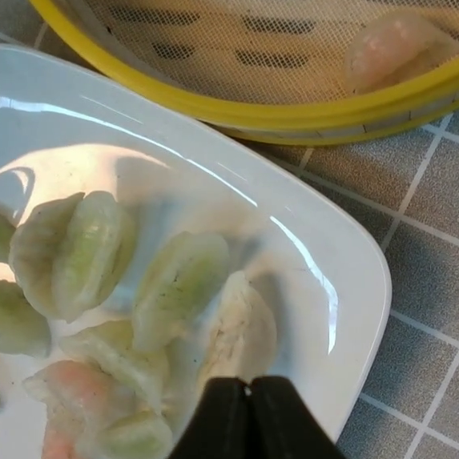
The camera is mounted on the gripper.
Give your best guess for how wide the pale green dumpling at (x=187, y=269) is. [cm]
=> 3.1 cm
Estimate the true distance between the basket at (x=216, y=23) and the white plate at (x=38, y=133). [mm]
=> 107 mm
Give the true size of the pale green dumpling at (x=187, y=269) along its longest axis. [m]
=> 0.059 m
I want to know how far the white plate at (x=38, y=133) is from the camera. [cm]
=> 36.1 cm
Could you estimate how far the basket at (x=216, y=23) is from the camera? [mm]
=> 317 mm
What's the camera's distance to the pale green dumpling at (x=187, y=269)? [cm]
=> 31.5 cm
